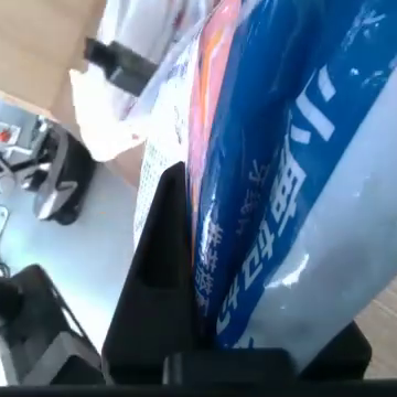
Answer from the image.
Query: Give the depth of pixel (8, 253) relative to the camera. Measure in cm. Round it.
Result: ~256 cm.
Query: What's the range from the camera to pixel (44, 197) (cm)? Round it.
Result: ~196 cm.
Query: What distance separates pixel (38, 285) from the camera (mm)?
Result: ~633 mm.
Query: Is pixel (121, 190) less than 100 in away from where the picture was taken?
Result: Yes.
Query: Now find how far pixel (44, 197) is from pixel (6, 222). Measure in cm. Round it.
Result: ~108 cm.
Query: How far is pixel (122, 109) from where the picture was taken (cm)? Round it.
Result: ~62 cm.
